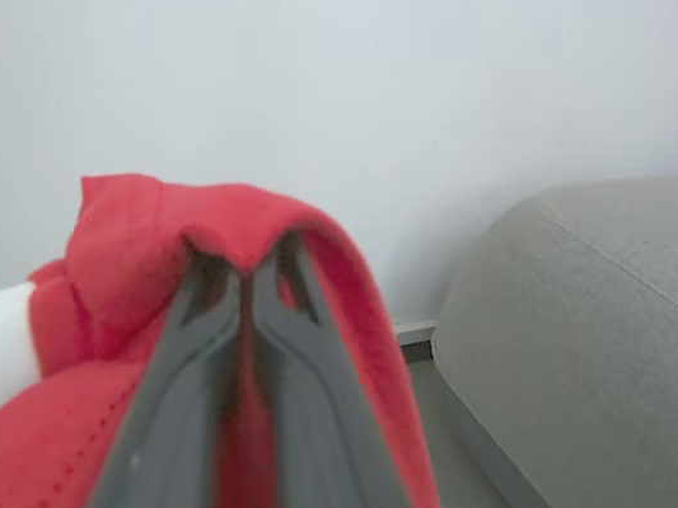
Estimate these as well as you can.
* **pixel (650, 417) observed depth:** 51.8 centimeters
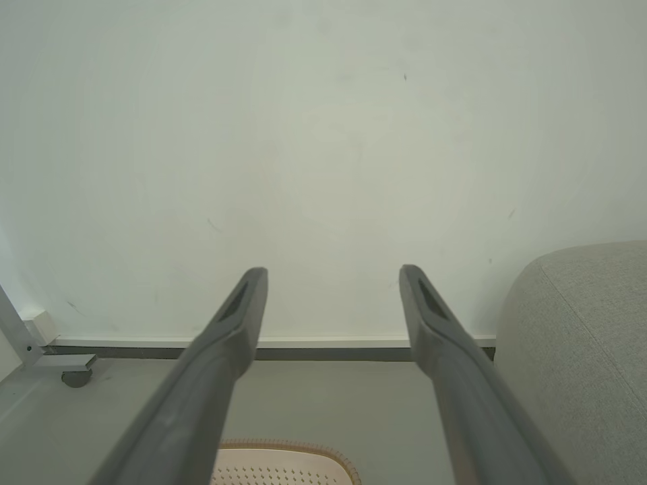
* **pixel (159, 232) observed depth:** 71.7 centimeters
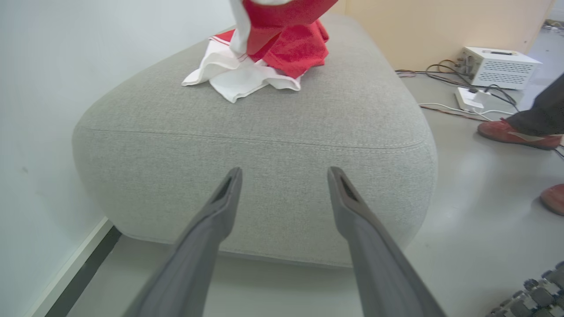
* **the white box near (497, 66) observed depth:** 102.0 centimeters
